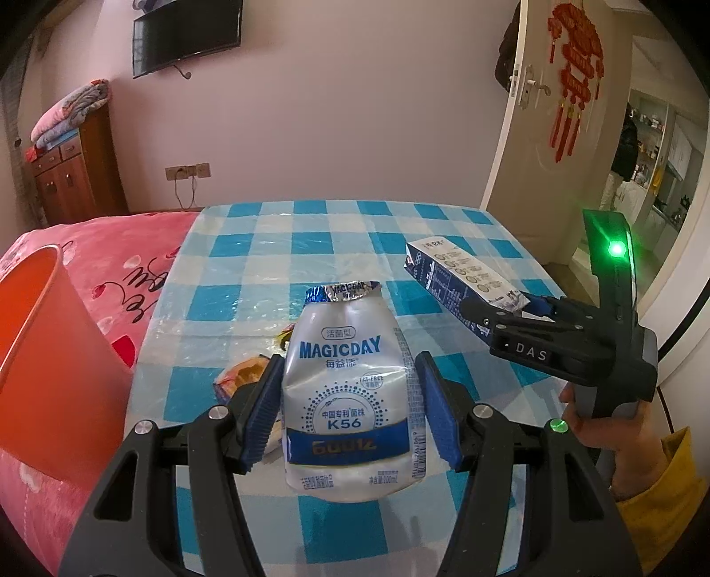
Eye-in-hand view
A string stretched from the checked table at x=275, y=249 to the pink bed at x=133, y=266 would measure forty centimetres.
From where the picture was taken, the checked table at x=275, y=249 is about thirty-five centimetres away.
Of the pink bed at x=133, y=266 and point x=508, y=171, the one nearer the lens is the pink bed at x=133, y=266.
